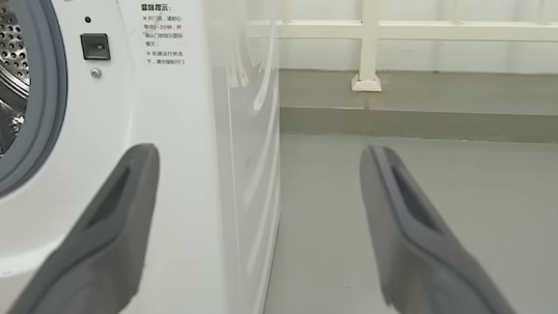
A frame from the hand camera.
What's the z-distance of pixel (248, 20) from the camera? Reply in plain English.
Looking through the camera, pixel (248, 20) is about 51.3 centimeters away.
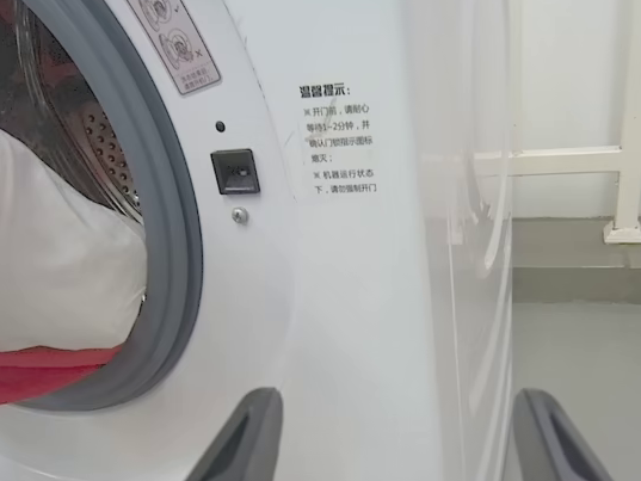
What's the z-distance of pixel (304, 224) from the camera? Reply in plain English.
Looking through the camera, pixel (304, 224) is about 28.9 centimeters away.
